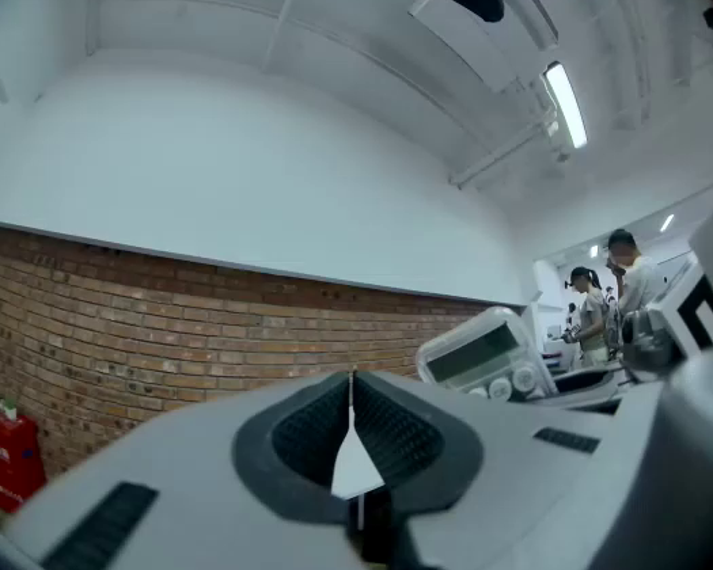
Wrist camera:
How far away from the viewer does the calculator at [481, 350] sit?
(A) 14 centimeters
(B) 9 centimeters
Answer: (A)
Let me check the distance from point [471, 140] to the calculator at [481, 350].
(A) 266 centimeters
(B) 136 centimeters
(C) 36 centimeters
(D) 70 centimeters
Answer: (A)
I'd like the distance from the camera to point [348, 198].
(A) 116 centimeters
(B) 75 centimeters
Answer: (A)
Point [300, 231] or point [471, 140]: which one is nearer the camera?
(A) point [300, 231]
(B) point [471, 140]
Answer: (A)
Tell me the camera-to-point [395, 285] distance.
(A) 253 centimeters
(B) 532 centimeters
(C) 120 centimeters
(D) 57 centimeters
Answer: (C)
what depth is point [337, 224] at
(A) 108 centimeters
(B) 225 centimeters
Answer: (A)
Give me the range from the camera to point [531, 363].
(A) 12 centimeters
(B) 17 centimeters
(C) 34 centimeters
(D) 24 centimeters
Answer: (A)
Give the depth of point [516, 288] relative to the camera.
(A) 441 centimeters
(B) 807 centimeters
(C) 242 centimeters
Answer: (C)
